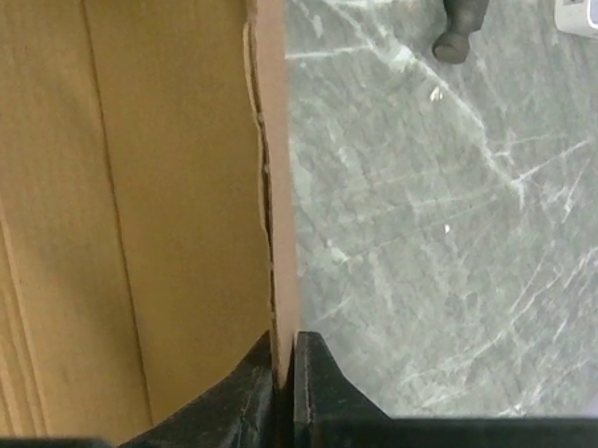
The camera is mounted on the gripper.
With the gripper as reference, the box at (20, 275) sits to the left.
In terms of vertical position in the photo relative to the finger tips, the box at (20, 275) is further up.
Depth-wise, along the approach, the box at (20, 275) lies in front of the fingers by 45 millimetres.
